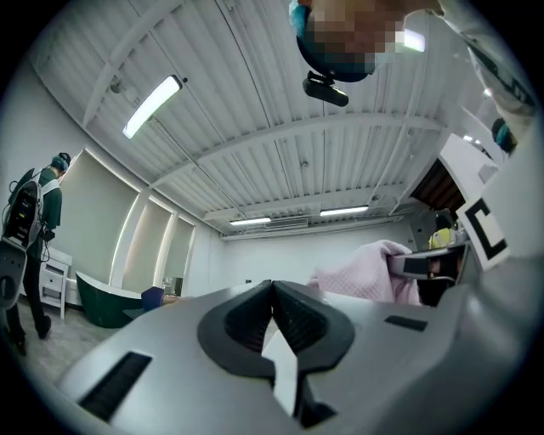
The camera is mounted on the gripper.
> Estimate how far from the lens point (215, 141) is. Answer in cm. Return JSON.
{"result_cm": 173.0}
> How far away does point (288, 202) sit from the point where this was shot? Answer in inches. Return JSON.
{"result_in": 121.1}
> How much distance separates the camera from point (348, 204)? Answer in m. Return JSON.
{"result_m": 3.307}
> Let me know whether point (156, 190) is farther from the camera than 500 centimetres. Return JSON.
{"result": false}
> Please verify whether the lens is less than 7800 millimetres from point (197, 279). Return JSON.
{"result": true}
